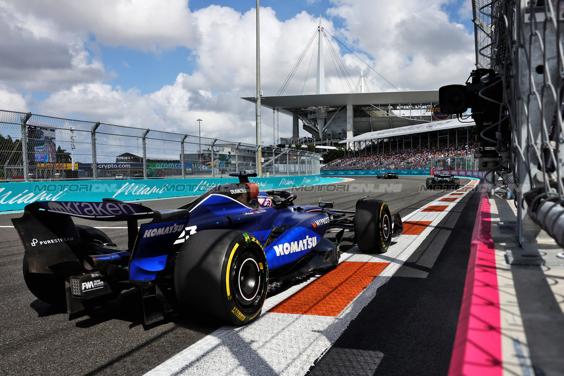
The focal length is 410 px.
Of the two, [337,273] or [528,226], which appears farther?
[337,273]

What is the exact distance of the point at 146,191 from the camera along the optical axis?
15.2 m

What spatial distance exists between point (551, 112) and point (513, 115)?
32 cm

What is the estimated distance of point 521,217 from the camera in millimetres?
2396

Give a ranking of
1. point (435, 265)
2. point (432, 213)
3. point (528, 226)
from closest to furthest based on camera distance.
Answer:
1. point (528, 226)
2. point (435, 265)
3. point (432, 213)

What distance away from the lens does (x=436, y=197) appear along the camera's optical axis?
51.4 ft

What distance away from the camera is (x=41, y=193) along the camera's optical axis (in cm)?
1132

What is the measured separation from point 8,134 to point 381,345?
11286 mm

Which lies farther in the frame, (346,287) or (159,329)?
(346,287)

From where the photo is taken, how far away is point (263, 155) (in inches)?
896

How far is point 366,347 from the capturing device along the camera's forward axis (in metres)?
2.61

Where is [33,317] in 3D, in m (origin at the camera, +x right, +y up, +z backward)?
(-1.98, -1.03, -3.22)

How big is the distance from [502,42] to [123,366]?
5897mm

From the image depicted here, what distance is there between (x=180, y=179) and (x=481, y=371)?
16.1m

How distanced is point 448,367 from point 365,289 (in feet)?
5.13

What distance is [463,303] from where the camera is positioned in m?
1.75

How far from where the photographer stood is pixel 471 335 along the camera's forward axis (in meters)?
1.41

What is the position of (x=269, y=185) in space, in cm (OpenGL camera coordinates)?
(-69, 13, -2241)

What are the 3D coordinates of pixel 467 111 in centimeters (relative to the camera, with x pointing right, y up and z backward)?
(203, 84, -444)

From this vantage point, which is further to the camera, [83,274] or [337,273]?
[337,273]

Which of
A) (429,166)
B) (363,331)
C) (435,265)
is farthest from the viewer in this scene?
(429,166)

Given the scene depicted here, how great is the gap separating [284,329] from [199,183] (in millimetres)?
15324

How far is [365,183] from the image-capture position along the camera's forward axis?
93.9 ft
